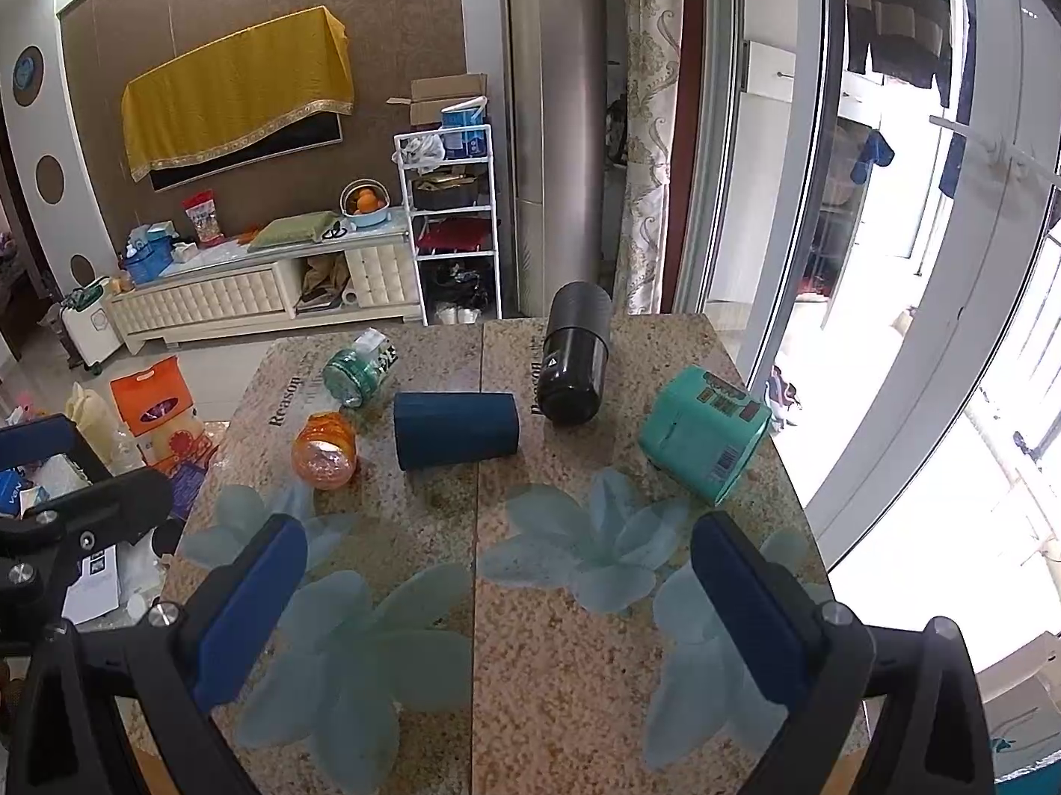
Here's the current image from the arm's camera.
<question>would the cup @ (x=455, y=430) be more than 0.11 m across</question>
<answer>No.</answer>
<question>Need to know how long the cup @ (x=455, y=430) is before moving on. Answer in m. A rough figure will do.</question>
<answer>It comes to about 0.12 m.</answer>
